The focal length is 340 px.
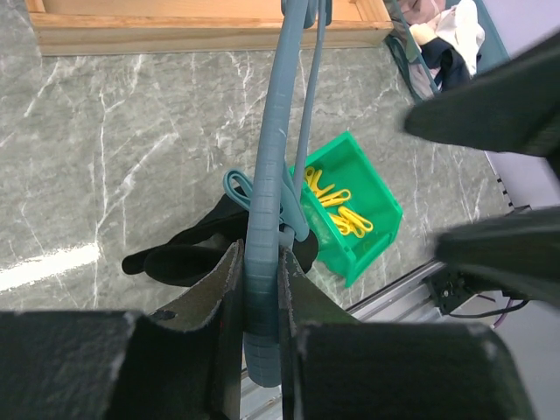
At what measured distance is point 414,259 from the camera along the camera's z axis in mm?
581

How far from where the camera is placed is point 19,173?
369mm

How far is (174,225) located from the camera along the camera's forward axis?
0.427m

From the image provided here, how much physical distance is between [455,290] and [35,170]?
639 mm

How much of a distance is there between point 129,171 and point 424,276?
48.8 centimetres

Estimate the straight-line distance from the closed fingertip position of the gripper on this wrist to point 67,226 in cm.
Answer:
32.3

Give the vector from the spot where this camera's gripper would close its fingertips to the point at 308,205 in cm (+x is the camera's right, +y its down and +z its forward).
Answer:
(4.4, -2.7, 28.7)

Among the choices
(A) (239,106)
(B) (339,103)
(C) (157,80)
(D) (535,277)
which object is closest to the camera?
(D) (535,277)

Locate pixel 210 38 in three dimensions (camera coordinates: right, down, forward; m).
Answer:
(-0.098, -0.248, 0.486)

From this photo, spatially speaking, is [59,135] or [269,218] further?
[59,135]

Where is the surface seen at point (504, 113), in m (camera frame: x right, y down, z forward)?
(0.097, -0.043, 0.146)

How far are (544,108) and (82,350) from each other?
18.1 cm

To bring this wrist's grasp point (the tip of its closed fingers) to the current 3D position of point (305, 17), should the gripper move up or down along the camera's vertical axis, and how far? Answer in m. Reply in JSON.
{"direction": "up", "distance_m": 0.117}

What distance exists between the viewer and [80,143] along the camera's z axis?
403 mm

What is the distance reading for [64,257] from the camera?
368mm

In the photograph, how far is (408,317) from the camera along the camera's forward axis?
1.787 ft

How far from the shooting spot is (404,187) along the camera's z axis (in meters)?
0.615

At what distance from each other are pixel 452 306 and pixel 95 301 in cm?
53.9

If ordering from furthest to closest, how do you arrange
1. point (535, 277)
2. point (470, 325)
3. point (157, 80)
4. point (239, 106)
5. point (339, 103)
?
point (339, 103)
point (239, 106)
point (157, 80)
point (535, 277)
point (470, 325)

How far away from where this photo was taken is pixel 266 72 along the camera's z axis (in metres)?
0.546

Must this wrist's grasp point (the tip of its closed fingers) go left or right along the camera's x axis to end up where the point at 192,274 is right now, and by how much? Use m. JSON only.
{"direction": "left", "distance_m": 0.045}

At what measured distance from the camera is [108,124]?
42.2 centimetres

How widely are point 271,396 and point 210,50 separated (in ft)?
1.604

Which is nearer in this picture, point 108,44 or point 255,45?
point 108,44

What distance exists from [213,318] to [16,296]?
0.376 m

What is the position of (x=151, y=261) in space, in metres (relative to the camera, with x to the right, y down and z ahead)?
(-0.075, 0.029, 0.203)

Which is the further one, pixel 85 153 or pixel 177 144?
pixel 177 144
